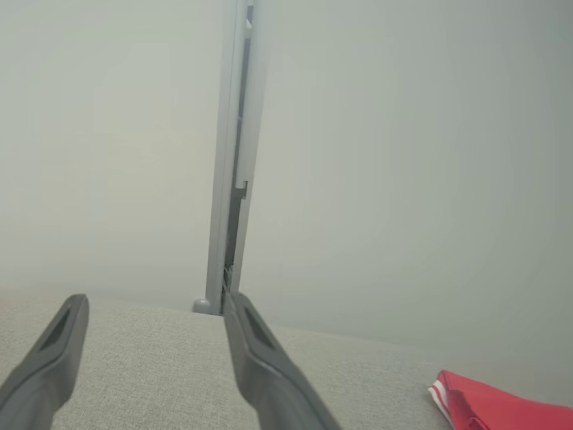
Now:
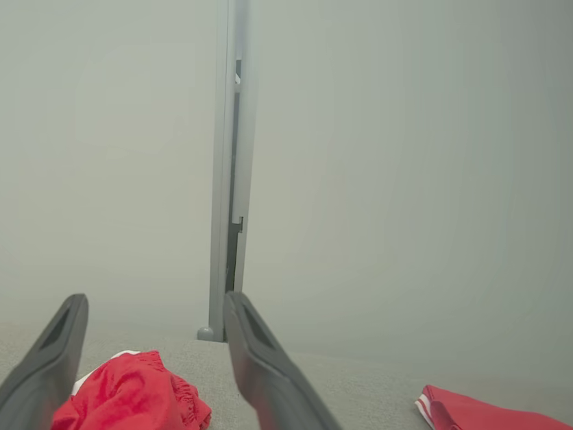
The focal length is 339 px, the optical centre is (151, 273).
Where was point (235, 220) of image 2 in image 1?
[239, 185]
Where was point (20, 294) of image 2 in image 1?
[10, 259]
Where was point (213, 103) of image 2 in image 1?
[220, 50]
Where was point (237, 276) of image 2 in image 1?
[238, 244]
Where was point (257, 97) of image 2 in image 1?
[269, 43]
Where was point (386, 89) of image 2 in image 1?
[416, 39]
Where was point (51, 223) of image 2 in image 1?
[41, 184]
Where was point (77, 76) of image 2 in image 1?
[68, 16]
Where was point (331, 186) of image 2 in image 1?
[346, 149]
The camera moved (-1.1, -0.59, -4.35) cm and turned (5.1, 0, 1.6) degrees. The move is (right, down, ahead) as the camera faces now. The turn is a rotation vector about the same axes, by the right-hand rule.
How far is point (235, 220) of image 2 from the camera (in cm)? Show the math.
Match in image 1: (239, 185)
Lens distortion: small
Corrected for the turn = (239, 185) rotated by (-5.1, 0, -1.6) degrees = (235, 214)
Shift in y = 214 - 220 = -6 px, too small to triangulate
Depth by eye ≈ 71.5 cm
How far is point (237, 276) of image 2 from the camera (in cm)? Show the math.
Match in image 1: (238, 244)
Lens distortion: small
Corrected for the turn = (238, 244) rotated by (-5.1, 0, -1.6) degrees = (237, 272)
Shift in y = 272 - 276 = -4 px, too small to triangulate
Depth by eye ≈ 74.9 cm
